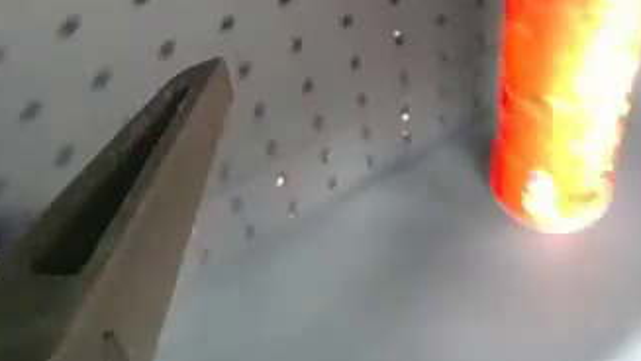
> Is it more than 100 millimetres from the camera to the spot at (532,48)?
Yes
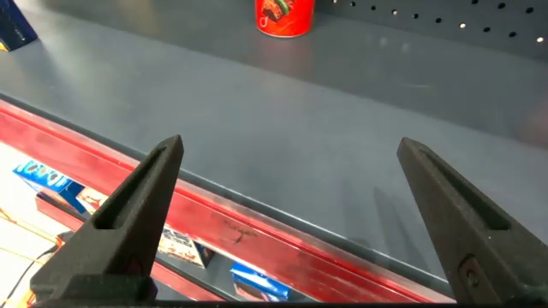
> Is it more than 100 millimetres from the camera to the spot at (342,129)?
Yes
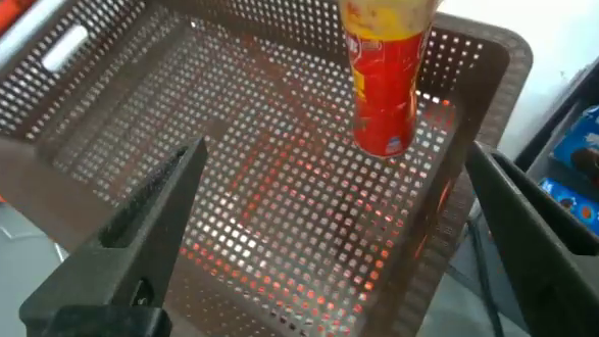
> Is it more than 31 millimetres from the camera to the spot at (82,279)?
Yes
